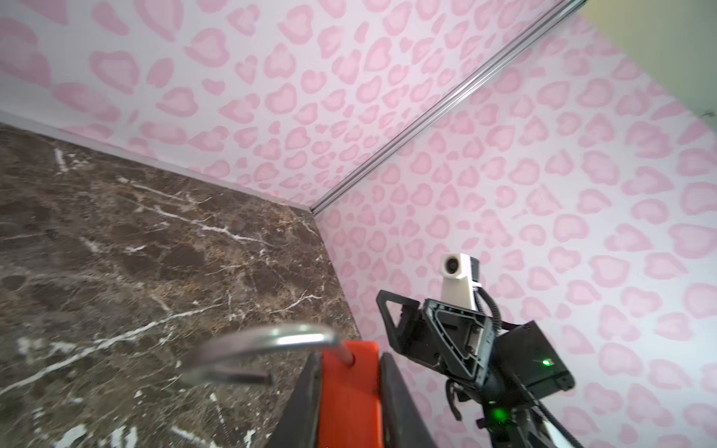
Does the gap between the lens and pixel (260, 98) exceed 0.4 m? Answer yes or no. yes
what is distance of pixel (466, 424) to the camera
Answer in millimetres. approx. 682 mm
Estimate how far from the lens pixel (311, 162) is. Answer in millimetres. approx. 755 mm
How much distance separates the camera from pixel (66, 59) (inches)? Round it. approx. 14 in
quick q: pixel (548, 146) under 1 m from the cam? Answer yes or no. yes
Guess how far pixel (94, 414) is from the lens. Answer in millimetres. approx. 272 mm
